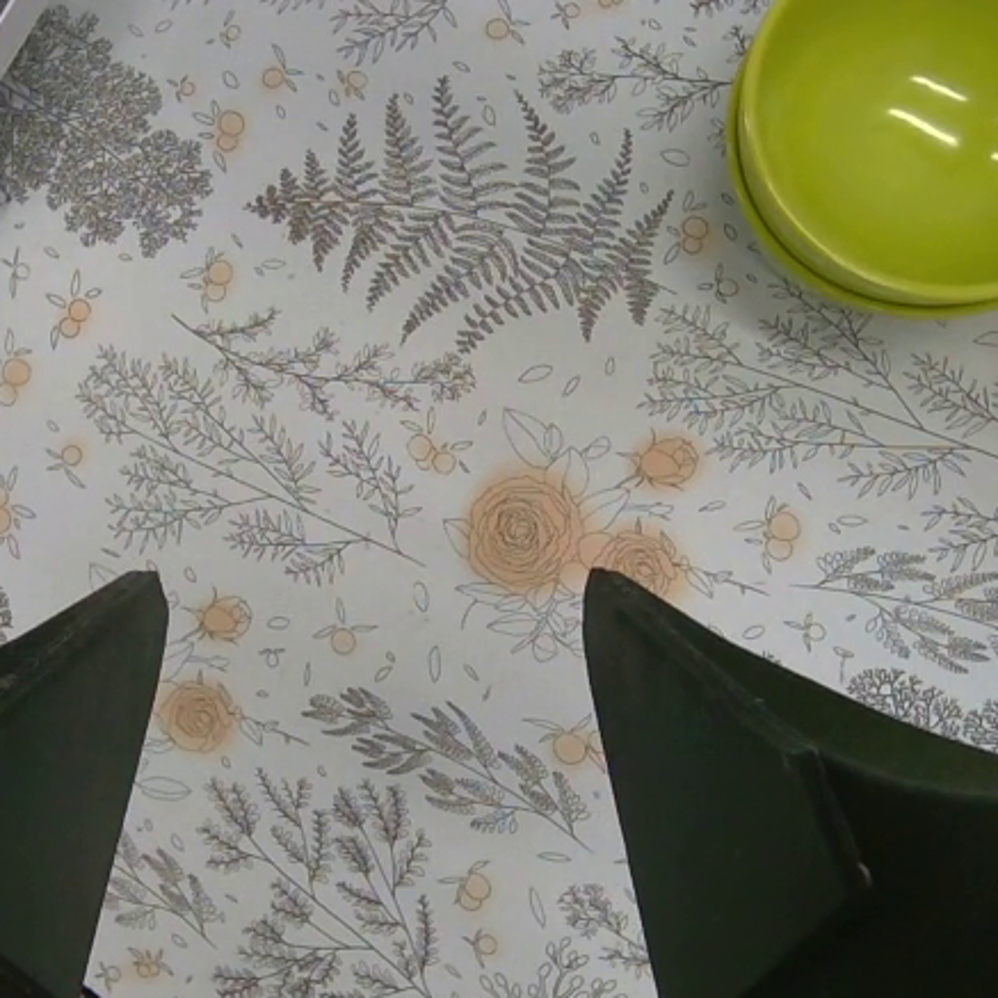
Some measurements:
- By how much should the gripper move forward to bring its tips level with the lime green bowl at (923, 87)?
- ~7.3 inches.
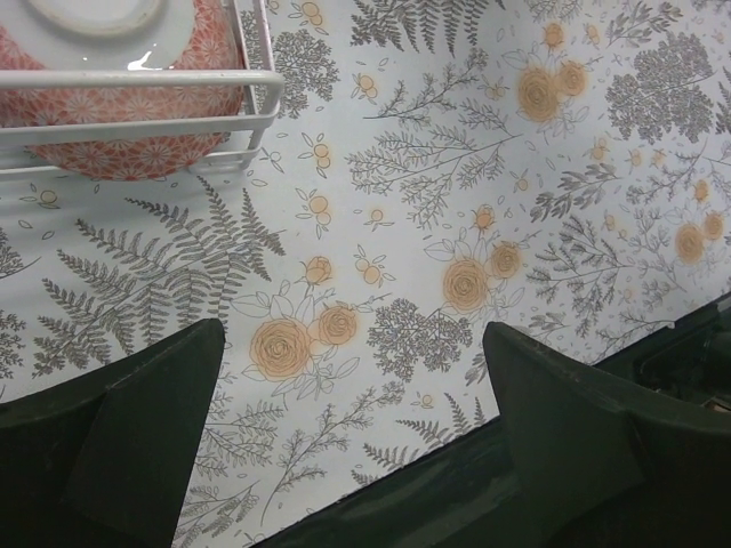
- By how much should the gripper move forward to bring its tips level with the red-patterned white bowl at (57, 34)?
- ~3.4 inches.
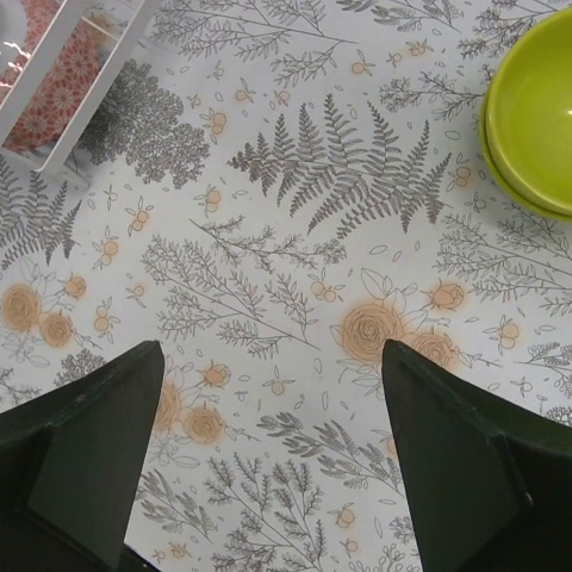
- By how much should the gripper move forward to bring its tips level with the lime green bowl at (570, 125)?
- ~6.6 inches.
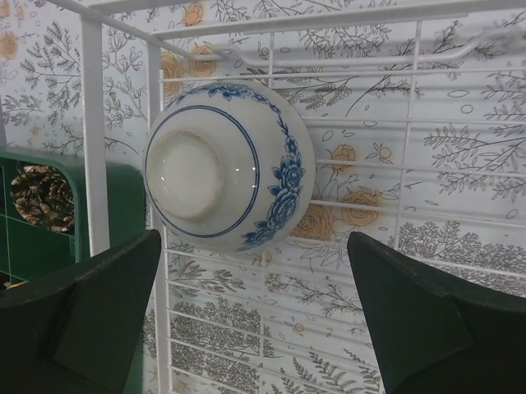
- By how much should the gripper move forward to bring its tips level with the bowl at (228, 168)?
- ~1.5 inches.
